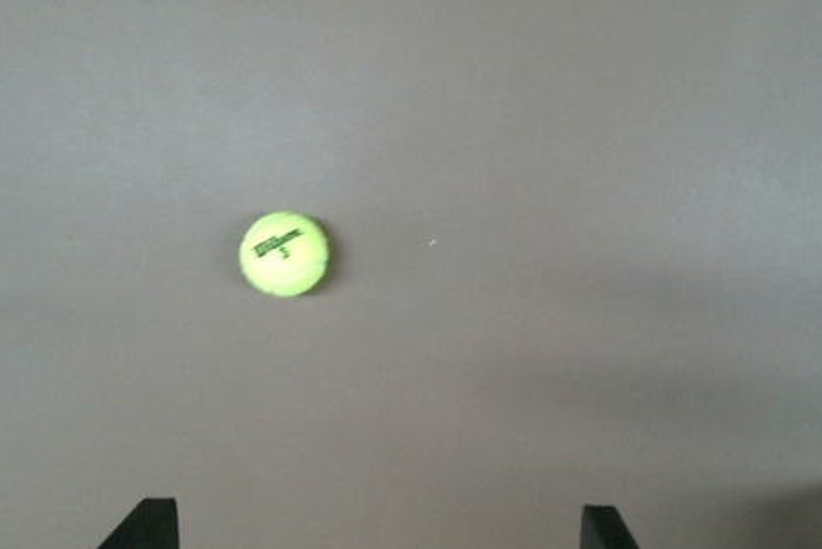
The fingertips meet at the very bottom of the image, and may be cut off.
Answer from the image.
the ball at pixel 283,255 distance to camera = 0.53 m
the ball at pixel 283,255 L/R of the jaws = left
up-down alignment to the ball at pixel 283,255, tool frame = up by 0.05 m
